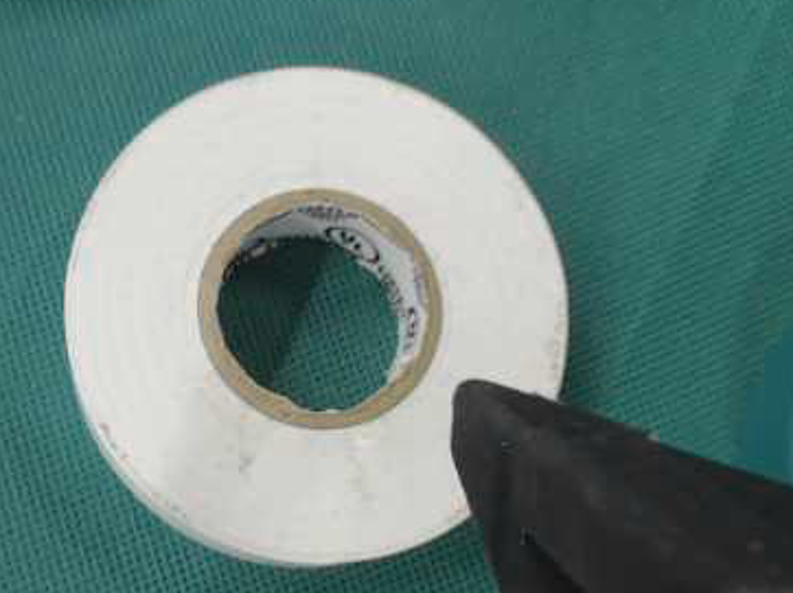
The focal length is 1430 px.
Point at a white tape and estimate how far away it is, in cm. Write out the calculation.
Position in the image: (353, 160)
Edge pixels: (161, 517), (455, 112)
Span in pixels = √((455 - 161)² + (517 - 112)²) = 500 px
Real span ≈ 7.6 cm
Distance from the camera = focal length × real span / span in pixels = 1430 × 7.6 / 500 = 21.7 cm
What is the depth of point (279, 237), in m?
0.23
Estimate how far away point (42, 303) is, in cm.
22.4
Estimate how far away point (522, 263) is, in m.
0.21
